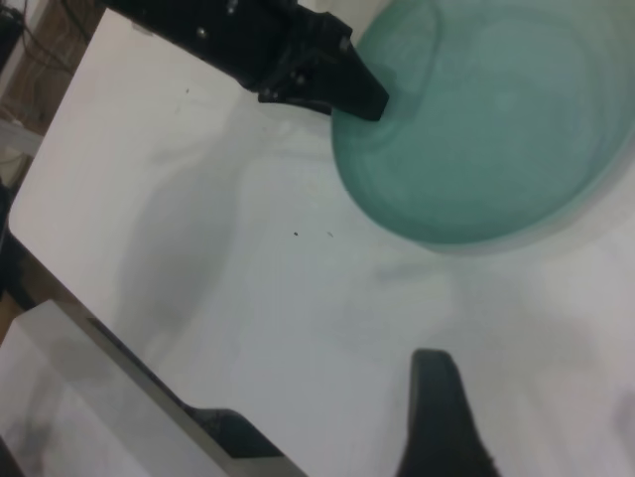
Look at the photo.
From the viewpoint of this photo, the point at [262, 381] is 433 mm away.
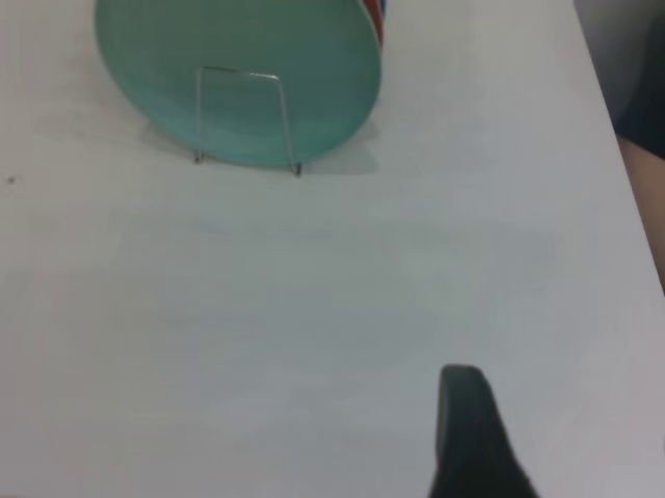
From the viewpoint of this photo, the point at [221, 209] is 512 mm away.
